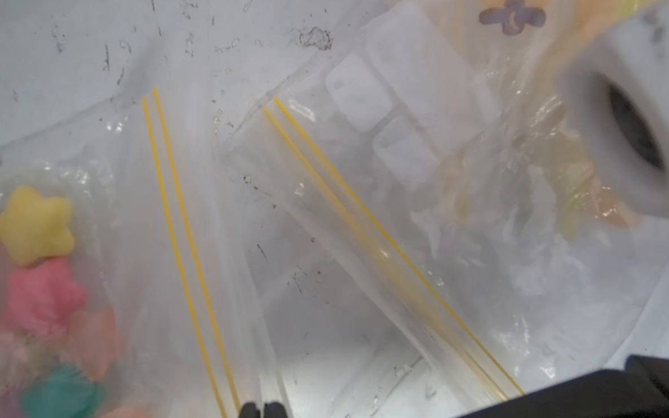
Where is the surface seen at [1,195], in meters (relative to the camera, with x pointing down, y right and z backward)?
(-0.004, -0.109, -0.107)

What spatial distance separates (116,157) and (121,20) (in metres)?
0.05

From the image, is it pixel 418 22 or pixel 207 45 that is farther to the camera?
pixel 418 22

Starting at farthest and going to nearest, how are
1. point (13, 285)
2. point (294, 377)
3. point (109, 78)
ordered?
point (294, 377)
point (109, 78)
point (13, 285)

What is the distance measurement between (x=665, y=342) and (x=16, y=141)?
33.2cm

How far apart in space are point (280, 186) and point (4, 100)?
99mm

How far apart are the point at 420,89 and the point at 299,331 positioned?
10.7 cm

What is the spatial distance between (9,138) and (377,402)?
0.17 metres

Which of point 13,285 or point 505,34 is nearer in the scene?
point 13,285

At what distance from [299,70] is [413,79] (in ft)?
0.16

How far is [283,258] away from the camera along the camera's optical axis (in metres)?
0.15

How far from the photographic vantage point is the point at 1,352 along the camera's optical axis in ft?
0.32

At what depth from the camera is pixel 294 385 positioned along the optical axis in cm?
15.0

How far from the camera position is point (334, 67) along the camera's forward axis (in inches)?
6.33

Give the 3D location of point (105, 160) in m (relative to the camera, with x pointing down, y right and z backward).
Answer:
(-0.016, -0.081, -0.121)

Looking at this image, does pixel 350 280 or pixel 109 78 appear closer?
pixel 109 78

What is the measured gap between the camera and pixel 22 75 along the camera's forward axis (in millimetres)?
111

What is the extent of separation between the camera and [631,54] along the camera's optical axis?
0.237 ft

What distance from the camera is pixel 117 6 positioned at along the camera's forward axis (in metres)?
0.12

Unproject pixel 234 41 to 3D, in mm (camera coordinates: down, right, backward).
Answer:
(-61, -40, -144)

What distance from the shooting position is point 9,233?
0.10 metres

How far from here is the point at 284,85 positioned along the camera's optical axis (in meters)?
0.15

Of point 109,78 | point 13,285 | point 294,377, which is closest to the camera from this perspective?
point 13,285
